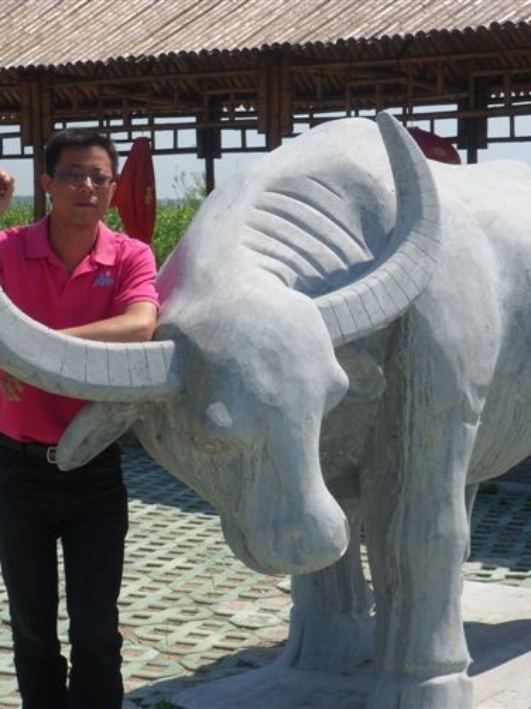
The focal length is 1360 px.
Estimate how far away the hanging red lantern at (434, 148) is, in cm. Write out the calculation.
Endpoints: (409, 133), (459, 156)
Physical size ~ 37.0 cm
Size in the image = sqrt((459 - 409)**2 + (156 - 133)**2) = 55 px
Distance from the camera = focal length * physical size / size in the image = 1360 * 37.0 / 55 = 914.9 cm
